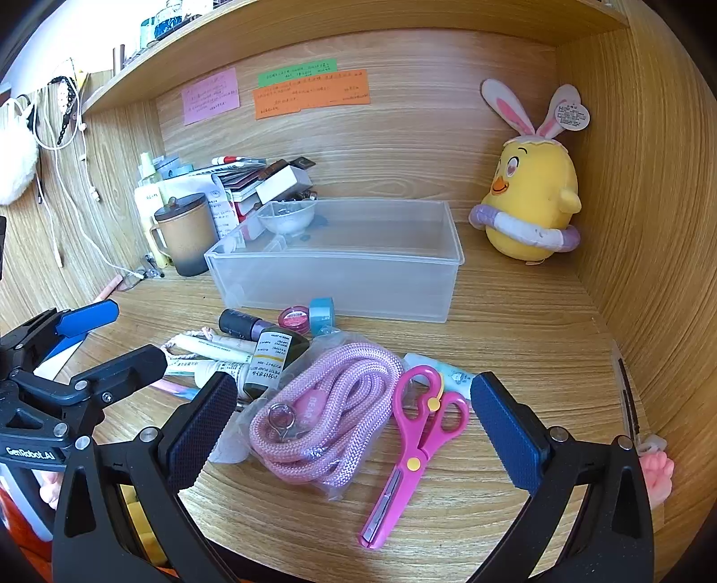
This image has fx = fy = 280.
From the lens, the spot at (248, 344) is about 9.7 in away.
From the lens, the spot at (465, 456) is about 6.1 in away.
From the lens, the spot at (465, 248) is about 15.0 in away.
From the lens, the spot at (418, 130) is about 14.8 in away.
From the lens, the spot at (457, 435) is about 6.5 in away.
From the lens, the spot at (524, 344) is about 9.0 in away.
